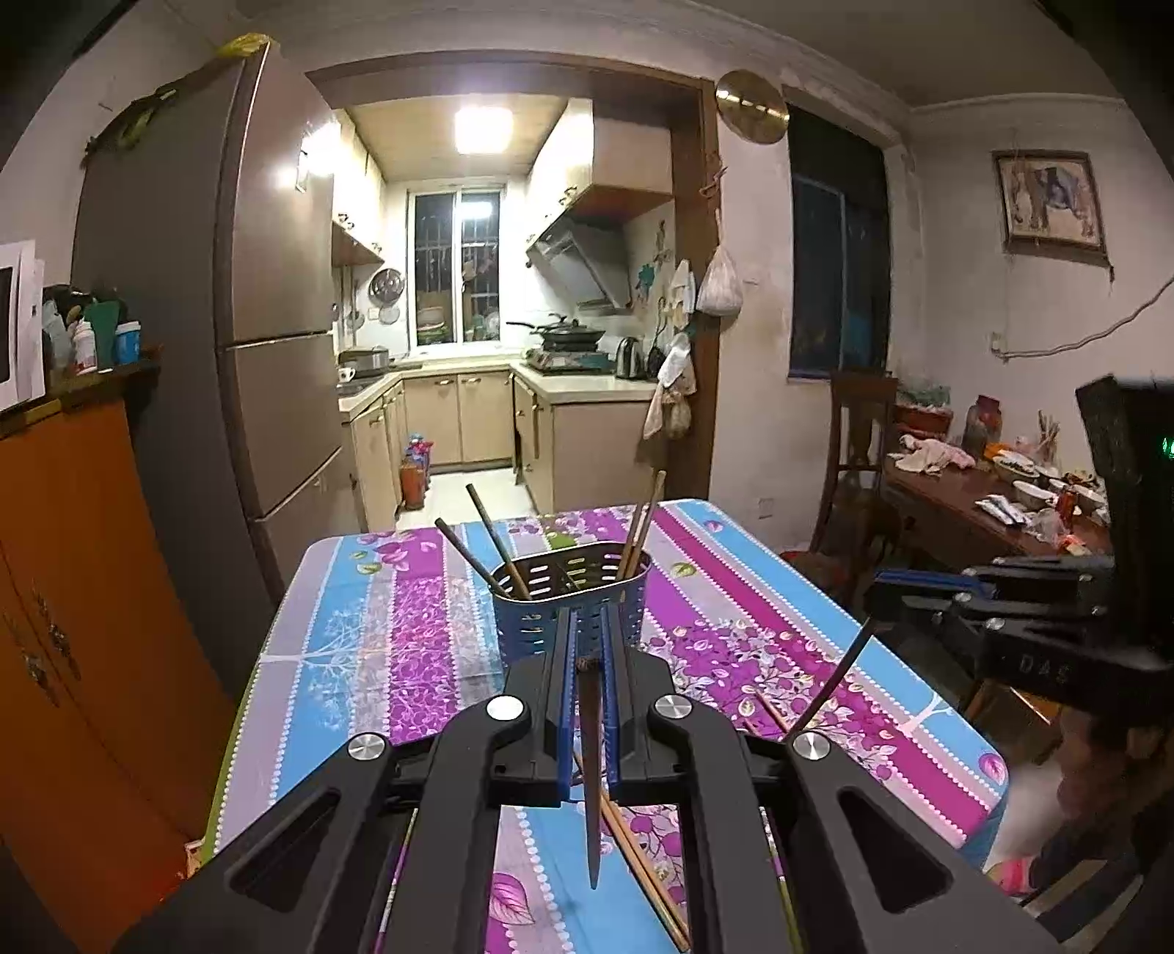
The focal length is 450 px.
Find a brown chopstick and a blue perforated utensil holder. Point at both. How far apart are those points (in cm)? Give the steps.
Brown chopstick: at (519, 584), depth ≈ 41.2 cm
Blue perforated utensil holder: at (577, 577), depth ≈ 45.6 cm
Offset across the image ≈ 5.2 cm
Depth offset = 45.6 - 41.2 = 4.4 cm
Distance = sqrt(offset across the image^2 + depth offset^2) = sqrt(5.2^2 + 4.4^2) = 6.8 cm
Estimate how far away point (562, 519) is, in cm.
82.2
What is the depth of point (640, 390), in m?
1.860
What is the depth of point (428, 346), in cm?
336.7
